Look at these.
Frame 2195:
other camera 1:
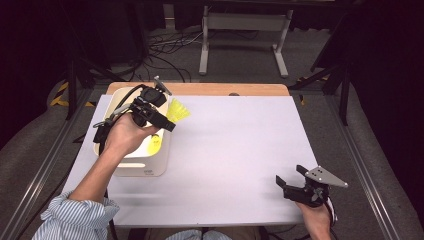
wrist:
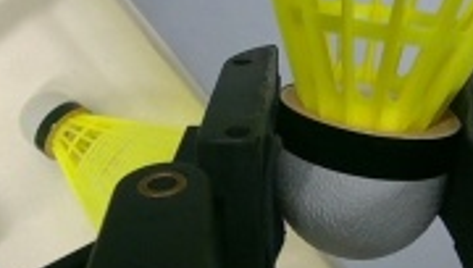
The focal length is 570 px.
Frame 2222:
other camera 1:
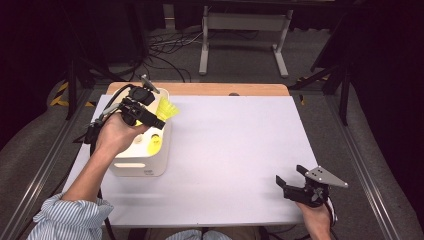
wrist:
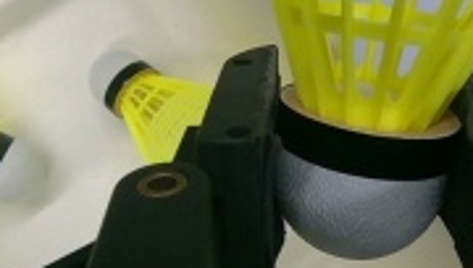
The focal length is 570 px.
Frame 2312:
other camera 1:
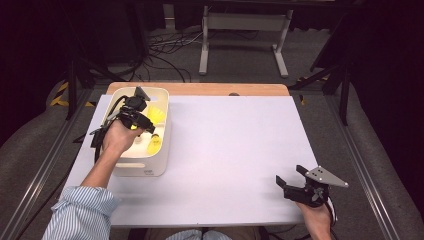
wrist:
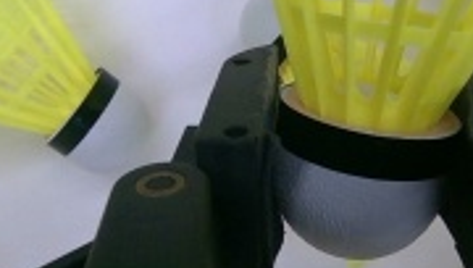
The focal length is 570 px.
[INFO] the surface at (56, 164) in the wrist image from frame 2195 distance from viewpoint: 28 cm.
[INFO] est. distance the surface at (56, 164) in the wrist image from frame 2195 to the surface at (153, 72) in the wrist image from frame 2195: 6 cm.
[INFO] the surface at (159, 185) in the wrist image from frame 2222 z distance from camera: 8 cm.
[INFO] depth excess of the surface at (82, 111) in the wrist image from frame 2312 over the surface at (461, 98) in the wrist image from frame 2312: 7 cm.
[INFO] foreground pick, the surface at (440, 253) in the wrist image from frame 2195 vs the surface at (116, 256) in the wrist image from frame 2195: The surface at (116, 256) in the wrist image from frame 2195.
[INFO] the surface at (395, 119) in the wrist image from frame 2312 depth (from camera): 9 cm.
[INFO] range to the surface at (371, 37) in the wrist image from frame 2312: 8 cm.
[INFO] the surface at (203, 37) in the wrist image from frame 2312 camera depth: 19 cm.
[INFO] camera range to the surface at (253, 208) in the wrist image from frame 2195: 8 cm.
